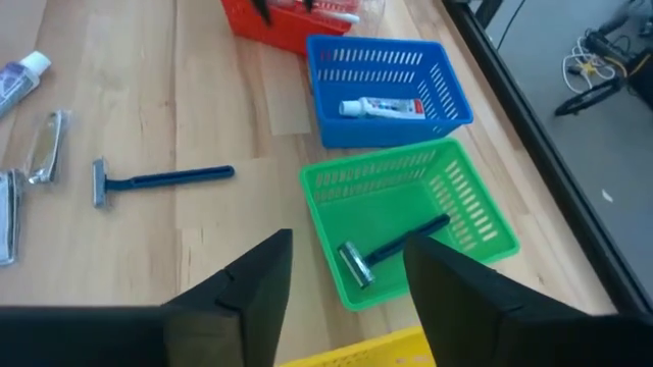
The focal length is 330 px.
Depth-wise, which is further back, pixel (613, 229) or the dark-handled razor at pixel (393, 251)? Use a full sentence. Checking pixel (613, 229) against the dark-handled razor at pixel (393, 251), the farther from the camera turns out to be pixel (613, 229).
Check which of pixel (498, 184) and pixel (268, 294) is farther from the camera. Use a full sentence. Between pixel (498, 184) and pixel (268, 294), the greater distance from the camera belongs to pixel (498, 184).
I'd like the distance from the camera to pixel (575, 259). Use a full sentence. Pixel (575, 259) has a depth from the camera of 33 centimetres.
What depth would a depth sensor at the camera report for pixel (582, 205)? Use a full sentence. The range from the camera to pixel (582, 205) is 34 centimetres.
